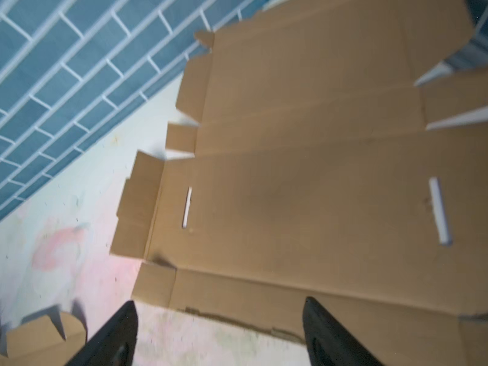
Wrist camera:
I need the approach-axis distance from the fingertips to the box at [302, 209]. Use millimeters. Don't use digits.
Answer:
one hundred forty-two millimetres
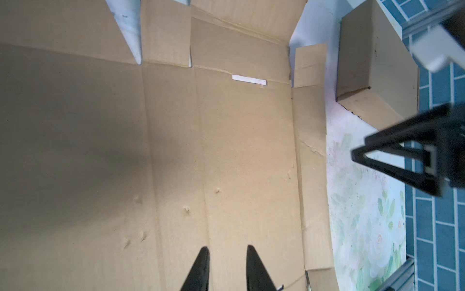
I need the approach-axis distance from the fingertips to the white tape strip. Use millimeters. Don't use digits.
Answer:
one hundred sixty-seven millimetres
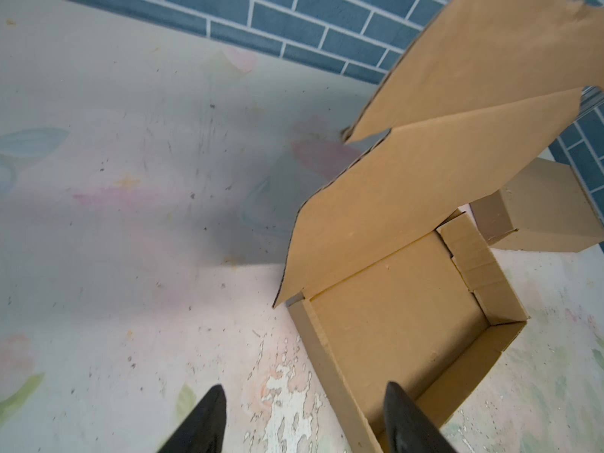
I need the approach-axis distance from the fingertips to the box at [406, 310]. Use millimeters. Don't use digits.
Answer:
two hundred five millimetres
